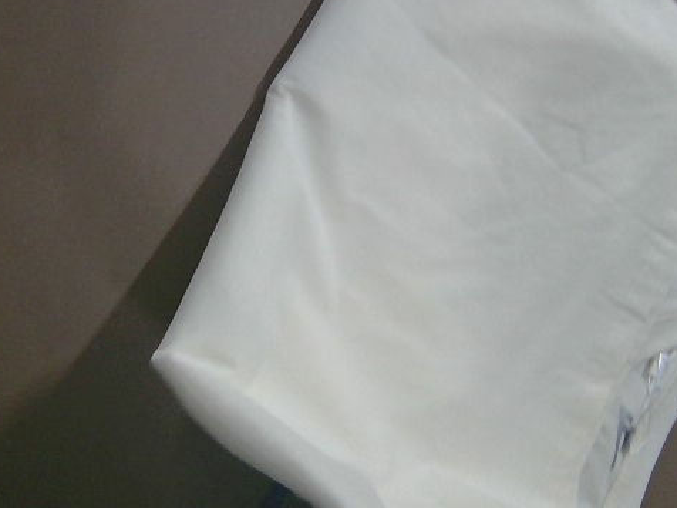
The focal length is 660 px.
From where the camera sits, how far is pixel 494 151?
36.3 centimetres

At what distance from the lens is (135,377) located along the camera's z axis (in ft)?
0.955

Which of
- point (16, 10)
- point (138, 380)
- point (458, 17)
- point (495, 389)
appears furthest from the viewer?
point (495, 389)

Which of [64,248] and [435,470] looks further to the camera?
[435,470]

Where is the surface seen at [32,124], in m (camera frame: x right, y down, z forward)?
(-0.126, -0.053, 0.267)

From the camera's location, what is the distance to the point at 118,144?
284mm

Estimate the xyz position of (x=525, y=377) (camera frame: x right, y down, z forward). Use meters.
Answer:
(0.107, 0.071, 0.385)

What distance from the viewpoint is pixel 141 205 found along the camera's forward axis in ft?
0.950

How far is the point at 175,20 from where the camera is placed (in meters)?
0.294

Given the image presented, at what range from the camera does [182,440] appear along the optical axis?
30.2cm

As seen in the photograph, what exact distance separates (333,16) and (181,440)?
0.695 feet

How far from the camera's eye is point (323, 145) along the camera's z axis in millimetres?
309

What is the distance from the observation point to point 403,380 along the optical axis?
0.336 meters

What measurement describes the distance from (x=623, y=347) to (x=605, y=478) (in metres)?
0.082

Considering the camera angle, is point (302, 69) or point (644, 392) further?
point (644, 392)

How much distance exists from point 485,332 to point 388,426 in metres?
0.080

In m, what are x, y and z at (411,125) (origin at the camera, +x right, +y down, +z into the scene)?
(0.037, -0.065, 0.334)

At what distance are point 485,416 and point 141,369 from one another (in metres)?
0.188

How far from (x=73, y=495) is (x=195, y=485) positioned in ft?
0.174

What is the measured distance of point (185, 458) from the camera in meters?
0.304

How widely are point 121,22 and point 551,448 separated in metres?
0.327

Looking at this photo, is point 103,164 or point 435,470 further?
point 435,470

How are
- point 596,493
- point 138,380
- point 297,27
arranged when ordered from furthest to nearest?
point 596,493 → point 297,27 → point 138,380
